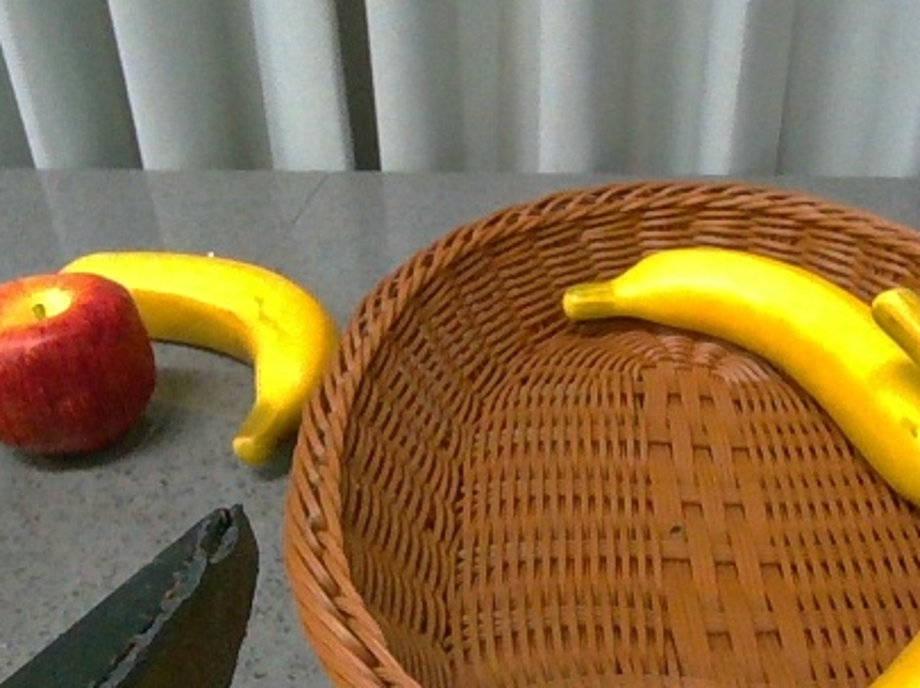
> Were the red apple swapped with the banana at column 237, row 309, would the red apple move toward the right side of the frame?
yes
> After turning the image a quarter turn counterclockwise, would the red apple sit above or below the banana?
below
